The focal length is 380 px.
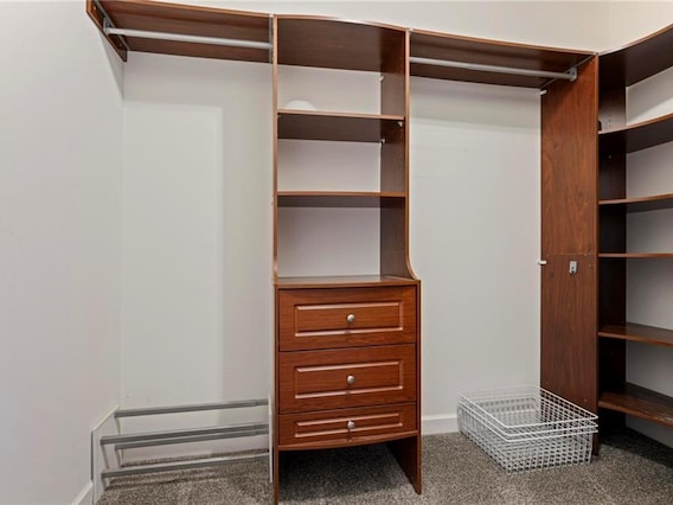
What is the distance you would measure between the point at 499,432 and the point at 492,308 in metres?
0.66

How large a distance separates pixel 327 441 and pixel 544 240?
1633 mm

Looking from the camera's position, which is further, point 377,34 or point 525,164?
point 525,164

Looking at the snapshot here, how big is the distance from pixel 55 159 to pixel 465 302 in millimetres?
1985

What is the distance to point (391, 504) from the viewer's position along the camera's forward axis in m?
1.51

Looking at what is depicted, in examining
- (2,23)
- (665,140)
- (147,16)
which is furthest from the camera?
(665,140)

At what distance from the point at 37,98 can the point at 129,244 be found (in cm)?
79

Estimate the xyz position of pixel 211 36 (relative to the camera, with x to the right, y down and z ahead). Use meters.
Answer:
(-0.57, -0.98, 1.72)

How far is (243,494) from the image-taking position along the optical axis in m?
1.55

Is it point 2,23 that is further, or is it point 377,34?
point 377,34

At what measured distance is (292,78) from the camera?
1.95m

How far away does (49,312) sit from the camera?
3.90ft

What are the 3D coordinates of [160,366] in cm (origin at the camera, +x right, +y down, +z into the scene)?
(-86, 56, 183)

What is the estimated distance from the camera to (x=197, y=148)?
1.86 metres

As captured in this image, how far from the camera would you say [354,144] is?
2.01m

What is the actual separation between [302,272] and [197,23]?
1.21 meters

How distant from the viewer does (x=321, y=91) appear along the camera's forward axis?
6.51 feet

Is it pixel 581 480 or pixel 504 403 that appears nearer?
pixel 581 480

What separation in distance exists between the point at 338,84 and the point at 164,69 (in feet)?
2.83

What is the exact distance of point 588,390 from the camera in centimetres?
192

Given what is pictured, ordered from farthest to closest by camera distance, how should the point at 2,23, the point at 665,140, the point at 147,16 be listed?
the point at 665,140 → the point at 147,16 → the point at 2,23

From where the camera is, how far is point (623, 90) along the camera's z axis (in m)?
2.14

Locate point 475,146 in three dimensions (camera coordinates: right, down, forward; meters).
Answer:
(0.78, -0.60, 2.17)
